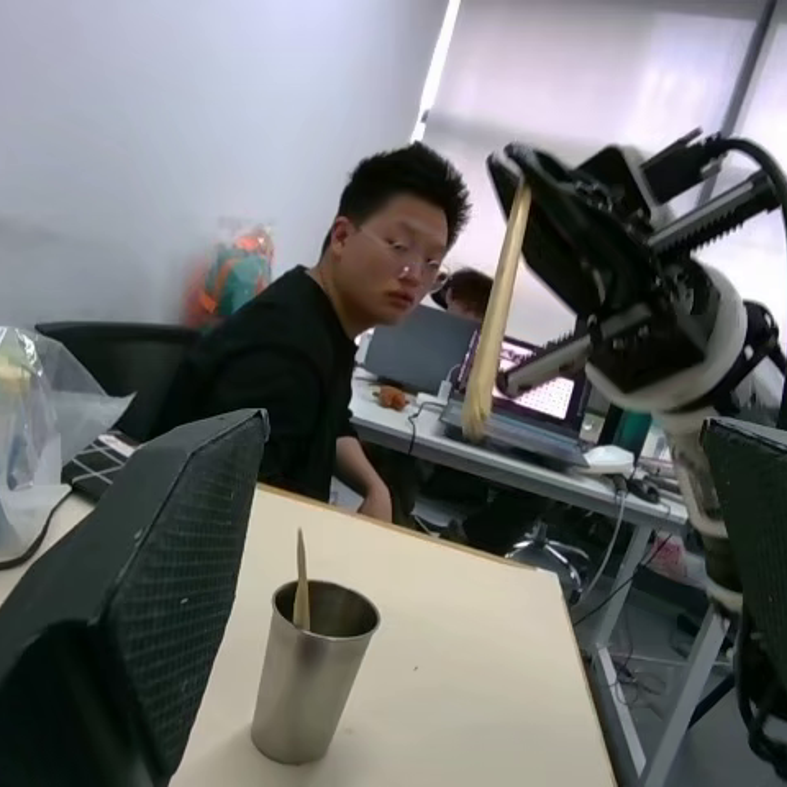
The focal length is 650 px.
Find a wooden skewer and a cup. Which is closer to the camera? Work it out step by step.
Wooden skewer: at (486, 359), depth ≈ 13.2 cm
Cup: at (312, 664), depth ≈ 34.6 cm
Depths: 13.2 < 34.6
Closer to the camera: wooden skewer
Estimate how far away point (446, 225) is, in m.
1.005
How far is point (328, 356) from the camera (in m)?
0.976
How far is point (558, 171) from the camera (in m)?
0.198
